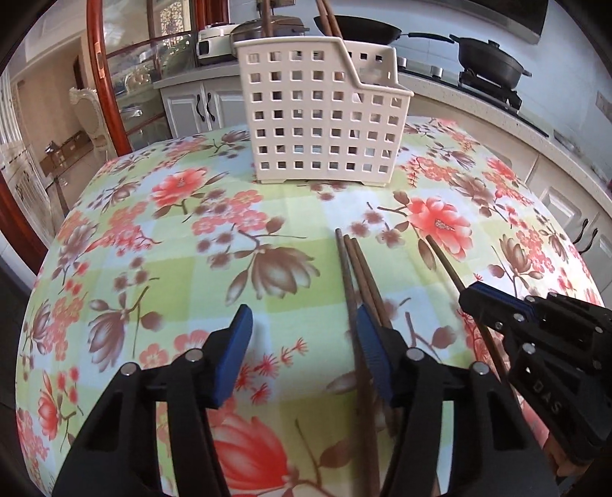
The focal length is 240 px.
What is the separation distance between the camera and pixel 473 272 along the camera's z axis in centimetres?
16.7

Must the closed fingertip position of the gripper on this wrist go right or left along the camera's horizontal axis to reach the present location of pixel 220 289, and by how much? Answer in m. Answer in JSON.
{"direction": "left", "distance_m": 0.061}

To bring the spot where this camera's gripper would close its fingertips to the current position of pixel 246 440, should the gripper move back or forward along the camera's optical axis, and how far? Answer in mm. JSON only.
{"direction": "back", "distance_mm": 33}

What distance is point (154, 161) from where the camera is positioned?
300 mm

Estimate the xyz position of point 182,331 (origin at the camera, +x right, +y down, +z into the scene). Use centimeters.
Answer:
(-8.3, 5.4, 13.9)

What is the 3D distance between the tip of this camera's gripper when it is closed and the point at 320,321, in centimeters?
2.1

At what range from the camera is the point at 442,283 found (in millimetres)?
162

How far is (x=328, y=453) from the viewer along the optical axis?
0.093 m

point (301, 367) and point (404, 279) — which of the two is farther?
point (404, 279)

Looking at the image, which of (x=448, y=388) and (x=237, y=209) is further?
(x=237, y=209)

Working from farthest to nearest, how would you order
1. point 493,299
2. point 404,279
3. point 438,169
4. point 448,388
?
point 438,169
point 404,279
point 493,299
point 448,388

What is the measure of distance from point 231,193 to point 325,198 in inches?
3.81

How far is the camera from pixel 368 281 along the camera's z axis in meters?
0.162

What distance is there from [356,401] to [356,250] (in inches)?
4.32

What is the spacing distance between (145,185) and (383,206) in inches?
11.66

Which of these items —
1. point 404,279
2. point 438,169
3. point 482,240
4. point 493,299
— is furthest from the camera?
point 438,169

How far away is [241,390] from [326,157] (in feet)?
0.668

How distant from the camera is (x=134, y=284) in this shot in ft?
0.527

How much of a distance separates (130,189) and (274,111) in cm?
23.4

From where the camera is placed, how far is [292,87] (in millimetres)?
159

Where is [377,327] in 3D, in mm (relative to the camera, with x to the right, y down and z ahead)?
(31, 33, 95)

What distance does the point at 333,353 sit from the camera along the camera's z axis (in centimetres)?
13.2

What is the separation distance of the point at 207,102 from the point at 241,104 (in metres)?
0.197

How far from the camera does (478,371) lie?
0.060 m

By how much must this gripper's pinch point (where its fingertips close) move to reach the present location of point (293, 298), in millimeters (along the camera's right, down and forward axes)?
(-7, -3, 26)

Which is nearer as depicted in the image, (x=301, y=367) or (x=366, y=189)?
(x=301, y=367)

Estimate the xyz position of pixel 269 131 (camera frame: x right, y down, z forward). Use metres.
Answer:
(-0.032, -0.108, 0.192)
